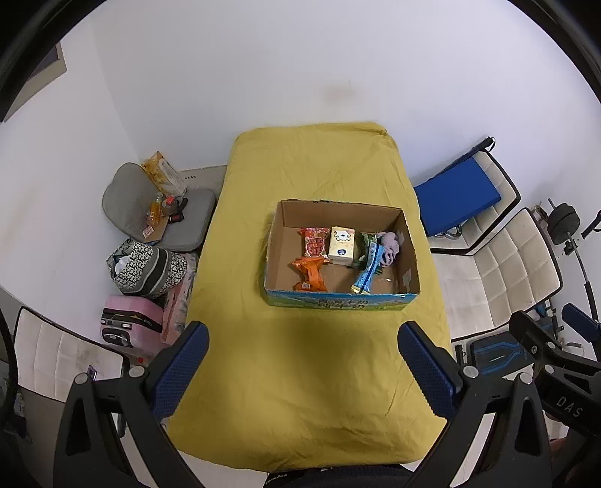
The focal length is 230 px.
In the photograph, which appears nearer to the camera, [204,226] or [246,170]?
[246,170]

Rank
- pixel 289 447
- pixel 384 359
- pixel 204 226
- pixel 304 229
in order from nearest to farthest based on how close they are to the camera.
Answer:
pixel 289 447, pixel 384 359, pixel 304 229, pixel 204 226

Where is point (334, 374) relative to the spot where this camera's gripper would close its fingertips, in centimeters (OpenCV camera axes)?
(7.1, 23.1, 32.5)

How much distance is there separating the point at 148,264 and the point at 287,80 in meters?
0.943

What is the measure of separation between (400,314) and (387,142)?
0.737m

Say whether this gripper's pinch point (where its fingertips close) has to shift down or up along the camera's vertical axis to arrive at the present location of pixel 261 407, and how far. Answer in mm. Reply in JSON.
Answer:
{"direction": "down", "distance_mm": 297}

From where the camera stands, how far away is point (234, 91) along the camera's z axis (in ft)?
2.518

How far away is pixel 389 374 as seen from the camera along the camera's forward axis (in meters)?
0.447

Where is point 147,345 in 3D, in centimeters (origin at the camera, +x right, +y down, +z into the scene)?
(-64.6, 38.3, 74.2)

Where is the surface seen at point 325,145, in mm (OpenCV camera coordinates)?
(93, -446, 873)

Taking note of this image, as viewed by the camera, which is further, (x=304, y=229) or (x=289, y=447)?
(x=304, y=229)

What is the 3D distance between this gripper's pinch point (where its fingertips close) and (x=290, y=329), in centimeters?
40.8

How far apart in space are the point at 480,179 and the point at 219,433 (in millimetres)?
1369

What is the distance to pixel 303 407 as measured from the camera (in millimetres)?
413

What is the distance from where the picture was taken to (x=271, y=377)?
1.481ft

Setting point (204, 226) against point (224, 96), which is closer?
point (224, 96)

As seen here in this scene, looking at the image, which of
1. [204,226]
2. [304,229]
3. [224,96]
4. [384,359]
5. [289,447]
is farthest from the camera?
[204,226]

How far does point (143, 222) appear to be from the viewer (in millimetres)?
995

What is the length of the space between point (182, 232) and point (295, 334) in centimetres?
83.8

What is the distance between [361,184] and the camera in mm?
773

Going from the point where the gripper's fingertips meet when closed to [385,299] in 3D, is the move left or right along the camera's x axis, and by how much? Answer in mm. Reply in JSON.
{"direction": "right", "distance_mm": 181}

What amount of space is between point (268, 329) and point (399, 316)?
0.325 m

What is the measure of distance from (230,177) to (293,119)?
15.79 inches

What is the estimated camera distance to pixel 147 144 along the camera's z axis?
36.85 inches

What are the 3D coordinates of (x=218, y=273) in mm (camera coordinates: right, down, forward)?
(-227, 52, 590)

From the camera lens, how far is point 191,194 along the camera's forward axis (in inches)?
46.59

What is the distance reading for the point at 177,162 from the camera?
3.520ft
